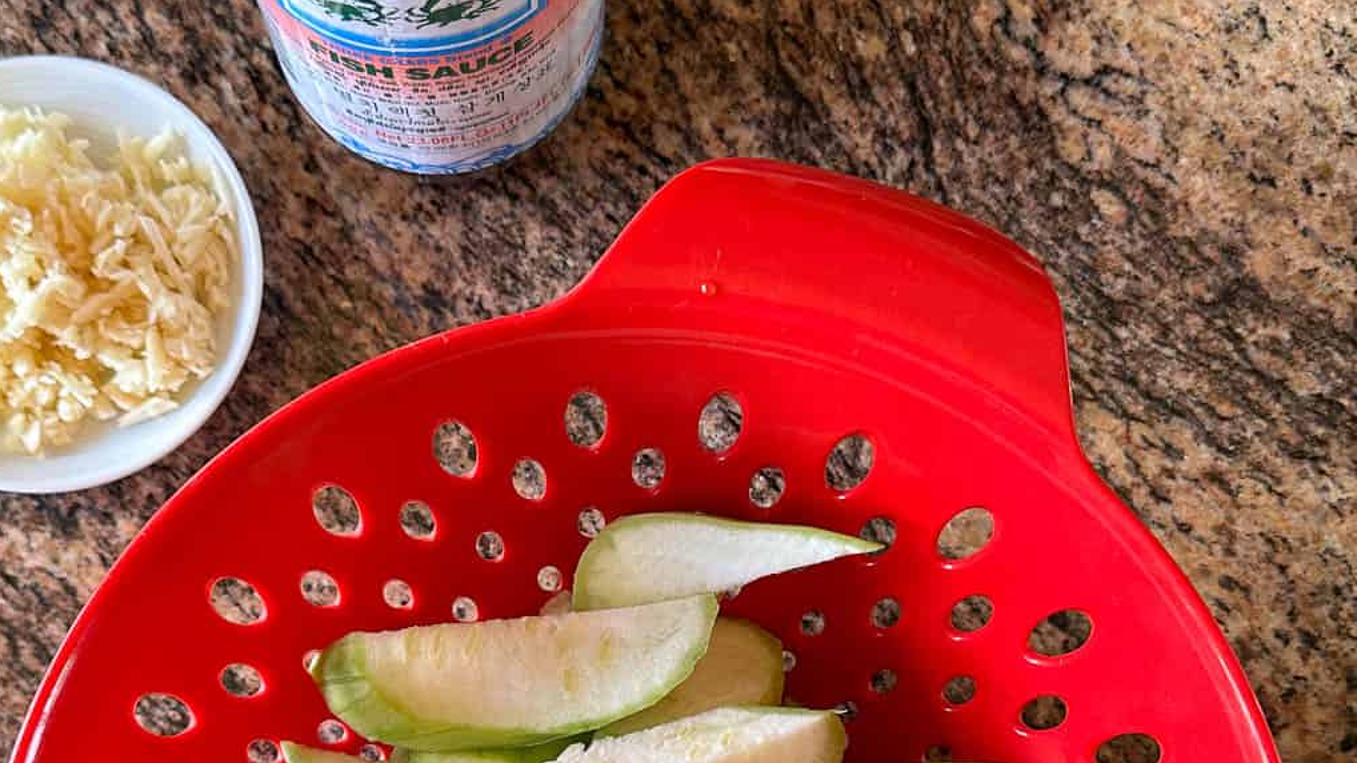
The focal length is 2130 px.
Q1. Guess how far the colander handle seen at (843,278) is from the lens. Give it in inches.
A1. 15.5 inches.

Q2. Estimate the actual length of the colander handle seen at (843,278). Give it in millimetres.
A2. close to 82 millimetres

